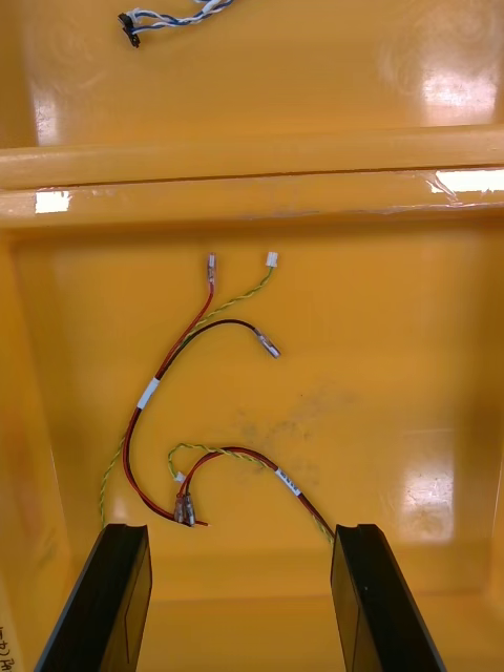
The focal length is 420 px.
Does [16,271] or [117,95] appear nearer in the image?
[117,95]

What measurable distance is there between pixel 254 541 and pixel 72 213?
24.2cm

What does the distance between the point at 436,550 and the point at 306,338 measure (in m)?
0.19

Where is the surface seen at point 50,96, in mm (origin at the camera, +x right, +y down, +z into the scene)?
(-102, -127, 218)

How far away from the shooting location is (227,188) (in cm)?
16.9

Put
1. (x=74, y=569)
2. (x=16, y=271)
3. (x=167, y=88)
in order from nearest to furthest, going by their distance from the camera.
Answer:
(x=167, y=88) < (x=16, y=271) < (x=74, y=569)

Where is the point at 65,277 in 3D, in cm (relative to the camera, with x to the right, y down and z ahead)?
(-10.5, -3.4, 24.3)

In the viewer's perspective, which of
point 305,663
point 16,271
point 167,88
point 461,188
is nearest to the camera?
point 461,188

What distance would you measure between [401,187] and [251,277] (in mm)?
99

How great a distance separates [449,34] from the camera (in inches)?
8.31

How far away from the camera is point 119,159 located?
0.17 m

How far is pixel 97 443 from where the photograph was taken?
10.65 inches

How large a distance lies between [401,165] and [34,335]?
0.726 feet

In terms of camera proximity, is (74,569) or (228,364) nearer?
(228,364)

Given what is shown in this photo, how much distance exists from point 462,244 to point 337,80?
11.5 centimetres

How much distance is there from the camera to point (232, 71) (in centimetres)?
21.4

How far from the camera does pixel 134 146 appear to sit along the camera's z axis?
167 millimetres

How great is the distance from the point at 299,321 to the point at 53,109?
17.9 cm

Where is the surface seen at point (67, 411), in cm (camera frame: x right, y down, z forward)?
(-11.2, 4.8, 26.5)

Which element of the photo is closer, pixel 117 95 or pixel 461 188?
pixel 461 188

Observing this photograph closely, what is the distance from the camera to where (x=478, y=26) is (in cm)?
21.1

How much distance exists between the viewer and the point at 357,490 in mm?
281

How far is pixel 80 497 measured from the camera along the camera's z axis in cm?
28.1
